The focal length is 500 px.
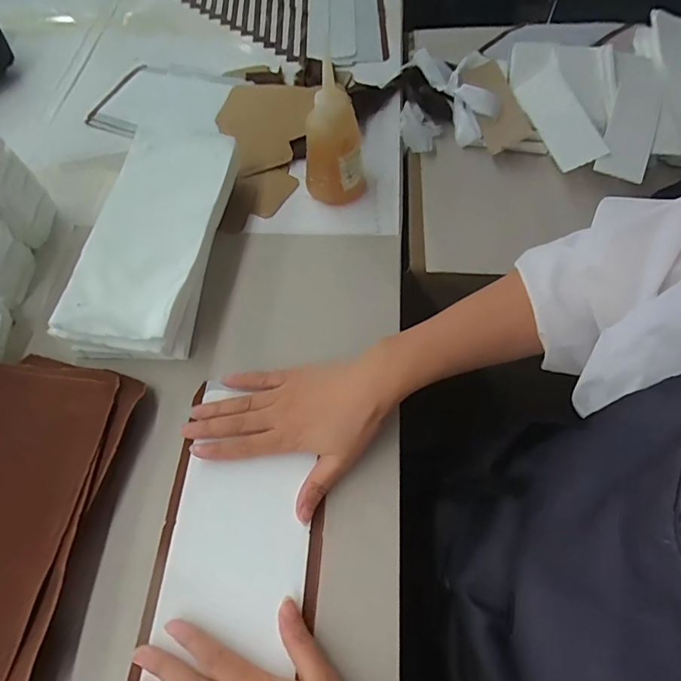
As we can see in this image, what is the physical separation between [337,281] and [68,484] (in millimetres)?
294

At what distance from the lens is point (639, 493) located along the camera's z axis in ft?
0.777

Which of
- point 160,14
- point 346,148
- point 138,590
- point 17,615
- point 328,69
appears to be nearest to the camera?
point 17,615

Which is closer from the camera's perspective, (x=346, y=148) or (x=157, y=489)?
(x=157, y=489)

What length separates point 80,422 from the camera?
40.6cm

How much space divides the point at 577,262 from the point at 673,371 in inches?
4.53

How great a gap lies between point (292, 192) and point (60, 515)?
39.8 cm

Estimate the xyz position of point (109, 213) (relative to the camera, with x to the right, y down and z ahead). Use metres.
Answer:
(-0.233, -0.128, 0.504)

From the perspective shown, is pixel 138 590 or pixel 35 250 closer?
pixel 138 590

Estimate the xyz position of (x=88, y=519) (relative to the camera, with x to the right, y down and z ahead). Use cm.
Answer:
(-20.0, 14.2, 39.5)

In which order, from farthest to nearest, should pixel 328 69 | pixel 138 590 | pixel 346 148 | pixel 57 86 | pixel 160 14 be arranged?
pixel 160 14, pixel 57 86, pixel 346 148, pixel 328 69, pixel 138 590

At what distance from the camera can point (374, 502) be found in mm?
407

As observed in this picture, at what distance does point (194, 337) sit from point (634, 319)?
37.3 cm

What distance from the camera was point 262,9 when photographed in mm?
755

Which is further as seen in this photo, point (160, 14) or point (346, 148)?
point (160, 14)

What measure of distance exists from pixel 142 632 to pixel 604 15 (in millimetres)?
984

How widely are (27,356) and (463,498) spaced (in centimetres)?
42.2

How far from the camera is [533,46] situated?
0.684m

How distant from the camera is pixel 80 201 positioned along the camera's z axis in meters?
0.569

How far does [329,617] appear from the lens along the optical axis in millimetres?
375

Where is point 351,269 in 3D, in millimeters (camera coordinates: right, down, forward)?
(11, -73, 511)

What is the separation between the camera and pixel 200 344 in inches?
19.17

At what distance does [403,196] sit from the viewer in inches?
22.63
